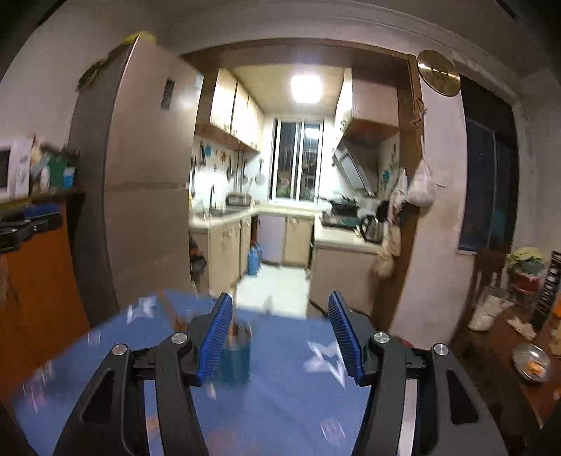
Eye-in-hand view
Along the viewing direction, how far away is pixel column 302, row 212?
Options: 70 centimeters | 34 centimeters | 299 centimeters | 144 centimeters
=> 299 centimeters
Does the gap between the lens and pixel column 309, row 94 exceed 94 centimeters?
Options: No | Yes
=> Yes
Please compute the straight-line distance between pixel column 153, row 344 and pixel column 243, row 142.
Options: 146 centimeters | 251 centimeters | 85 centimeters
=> 251 centimeters
